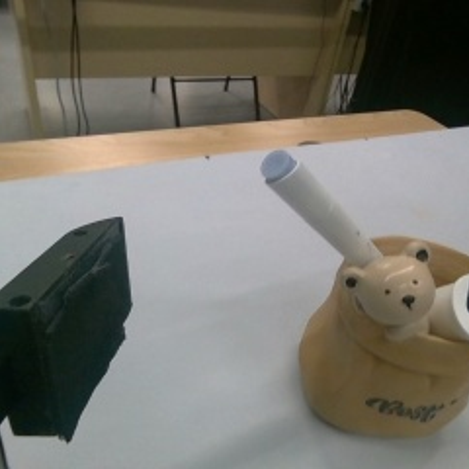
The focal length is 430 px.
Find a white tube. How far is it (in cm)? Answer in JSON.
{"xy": [292, 180], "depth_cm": 13.2}
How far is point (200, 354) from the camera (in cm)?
23.3
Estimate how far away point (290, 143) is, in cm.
50.0
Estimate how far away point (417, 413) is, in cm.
18.7
